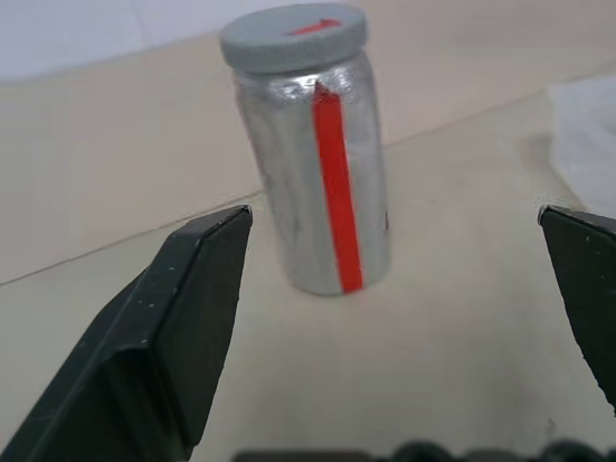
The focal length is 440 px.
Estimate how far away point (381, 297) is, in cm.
19.2
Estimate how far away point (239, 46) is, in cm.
14.8
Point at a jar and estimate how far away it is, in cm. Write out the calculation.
Pixel: (316, 194)
Edges: (289, 5), (328, 296)
Size in pixels = sqrt((328 - 289)^2 + (296 - 5)^2) = 294 px
Real size ≈ 12.3 cm
Depth = focal length * real size / size in pixels = 440 * 12.3 / 294 = 18.4 cm
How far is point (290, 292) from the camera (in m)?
0.20
